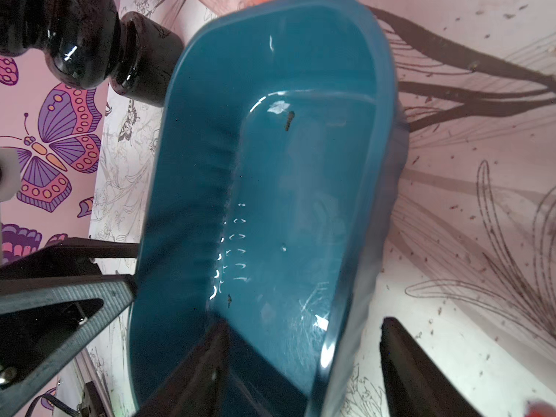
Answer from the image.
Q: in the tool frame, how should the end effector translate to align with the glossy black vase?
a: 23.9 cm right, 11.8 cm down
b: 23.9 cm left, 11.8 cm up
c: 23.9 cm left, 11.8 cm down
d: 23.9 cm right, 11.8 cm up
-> b: 23.9 cm left, 11.8 cm up
